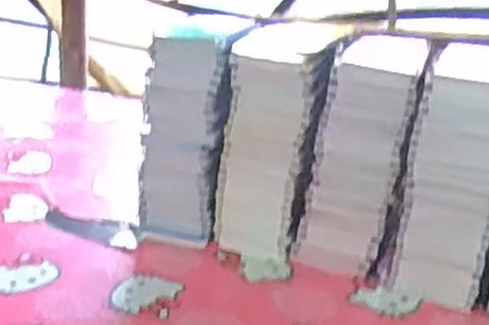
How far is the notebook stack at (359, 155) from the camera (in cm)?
90.3
